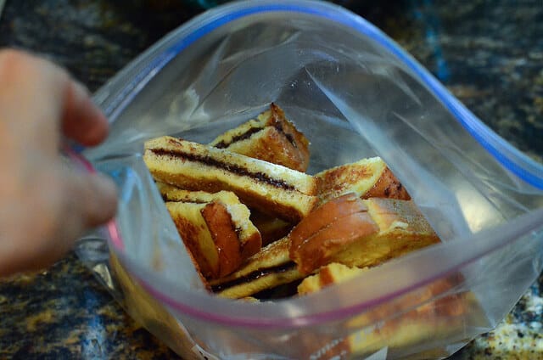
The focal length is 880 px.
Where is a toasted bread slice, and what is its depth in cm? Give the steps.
Pixel: (232, 176)
Opposite edges: (145, 150), (316, 201)
Apparent size = sqrt((316 - 145)^2 + (201 - 150)^2) = 178 px
Real size ≈ 8.5 cm
Distance from the camera = focal length * real size / apparent size = 880 * 8.5 / 178 = 42.0 cm
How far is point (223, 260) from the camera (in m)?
0.393
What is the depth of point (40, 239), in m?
0.276
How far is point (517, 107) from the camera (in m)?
0.543
